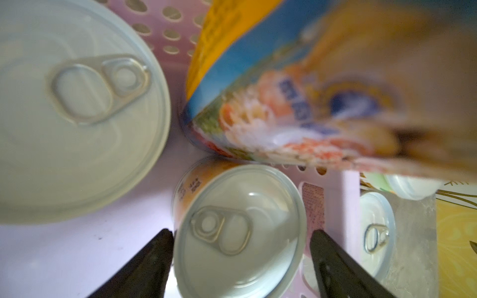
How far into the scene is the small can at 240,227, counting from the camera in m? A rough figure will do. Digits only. 0.09
